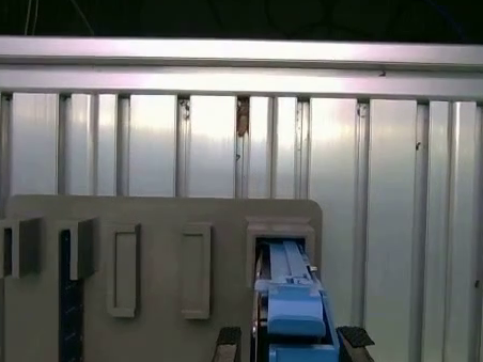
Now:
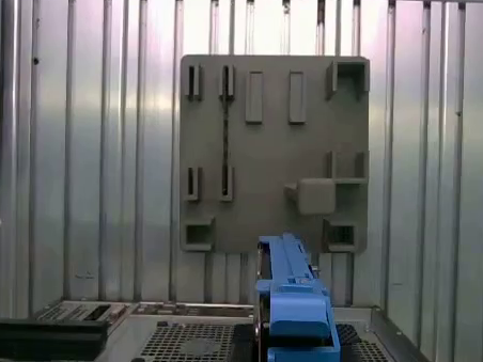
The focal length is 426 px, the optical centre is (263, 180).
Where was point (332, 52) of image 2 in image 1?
[262, 188]
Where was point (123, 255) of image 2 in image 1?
out of view
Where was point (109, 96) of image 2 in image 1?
out of view
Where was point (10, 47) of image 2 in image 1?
out of view
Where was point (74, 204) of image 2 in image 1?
out of view
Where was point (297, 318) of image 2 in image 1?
moved
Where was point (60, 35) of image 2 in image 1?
out of view
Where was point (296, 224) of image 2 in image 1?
out of view
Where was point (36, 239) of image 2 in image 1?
out of view
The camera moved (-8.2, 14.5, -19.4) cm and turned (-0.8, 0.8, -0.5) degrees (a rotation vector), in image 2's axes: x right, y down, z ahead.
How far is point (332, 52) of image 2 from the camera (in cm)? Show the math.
Same point in image 1: (262, 188)
Lens distortion: small
With the camera's turn undone = (262, 188) rotated by (0.8, -0.8, 0.5) degrees = (256, 182)
Disparity in y = 182 − 52 = 130 px
Pixels from centre = 182 − 180 = 2 px
Depth = (focal length × move down − pixels from centre × move ahead) ÷ disparity = (426 × 14.5 − 2 × (-19.4)) ÷ 130 = (6177 − (-38.8)) ÷ 130 = 6215.8 ÷ 130 = 47.8 cm
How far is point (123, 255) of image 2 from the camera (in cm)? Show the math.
Same point in image 1: out of view, so can't triangulate
Estimated depth ≈ 47.8 cm
